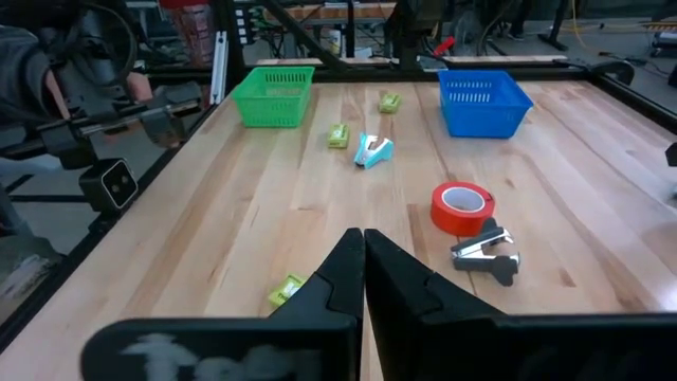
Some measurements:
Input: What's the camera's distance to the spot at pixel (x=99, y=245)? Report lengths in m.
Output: About 0.345 m from the camera.
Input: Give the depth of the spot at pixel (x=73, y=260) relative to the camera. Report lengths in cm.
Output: About 33.0 cm.
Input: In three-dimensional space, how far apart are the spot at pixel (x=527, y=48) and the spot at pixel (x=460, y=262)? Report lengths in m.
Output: They're about 4.042 m apart.
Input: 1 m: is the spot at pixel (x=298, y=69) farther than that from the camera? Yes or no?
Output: no
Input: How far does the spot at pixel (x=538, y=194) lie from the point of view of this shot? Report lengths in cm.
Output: 39.4 cm, roughly.
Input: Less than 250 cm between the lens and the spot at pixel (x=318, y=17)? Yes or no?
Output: yes
